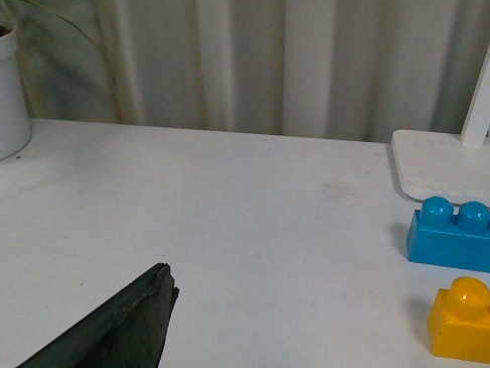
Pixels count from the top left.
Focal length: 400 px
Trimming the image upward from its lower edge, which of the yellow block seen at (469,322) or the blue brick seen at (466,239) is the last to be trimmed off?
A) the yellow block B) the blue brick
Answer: B
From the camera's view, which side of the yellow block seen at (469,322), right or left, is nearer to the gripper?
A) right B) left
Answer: B
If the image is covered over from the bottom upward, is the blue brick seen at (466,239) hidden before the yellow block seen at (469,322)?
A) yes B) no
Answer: B
